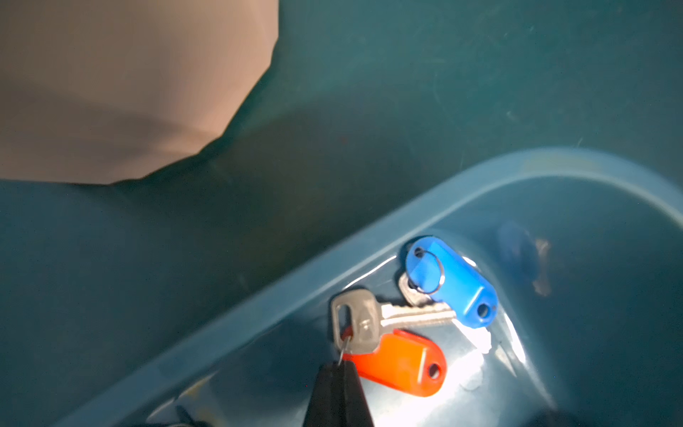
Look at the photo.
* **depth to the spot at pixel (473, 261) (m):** 0.103
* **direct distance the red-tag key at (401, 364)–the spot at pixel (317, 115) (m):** 0.102
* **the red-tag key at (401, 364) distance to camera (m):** 0.096
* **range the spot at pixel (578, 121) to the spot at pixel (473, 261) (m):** 0.083
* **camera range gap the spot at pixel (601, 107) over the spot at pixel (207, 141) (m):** 0.032
